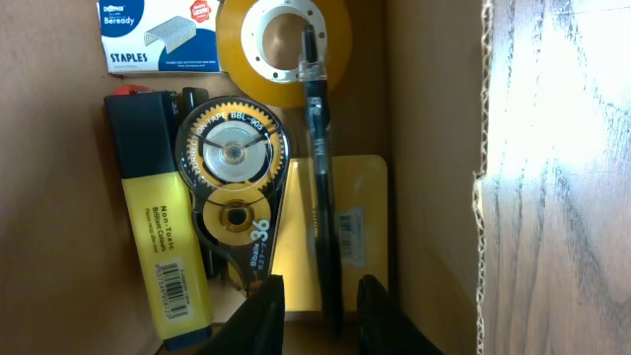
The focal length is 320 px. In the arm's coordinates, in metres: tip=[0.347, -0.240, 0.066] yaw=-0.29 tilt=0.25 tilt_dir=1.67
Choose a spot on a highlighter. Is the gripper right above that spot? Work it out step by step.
Highlighter: pixel (141, 113)
Going straight down, the gripper lands at: (326, 231)
Error right in the picture ≈ -0.076 m
Error up in the picture ≈ 0.050 m
Picture right, in the arm's axes = (cos(yaw), sin(yaw)) = (cos(-0.29), sin(-0.29)) = (0.958, -0.286)
Picture up, in the arm's axes = (-sin(yaw), cos(yaw)) = (0.286, 0.958)
Move = error right × picture right + error up × picture up = -0.076 × (0.958, -0.286) + 0.050 × (0.286, 0.958) = (-0.059, 0.070) m
New position = tip + move = (0.347, -0.240) + (-0.059, 0.070) = (0.288, -0.170) m
Length of the move = √((-0.059)² + 0.070²) = 0.092 m
Lined up (within 0.02 m)? 0.092 ≥ 0.02, so no
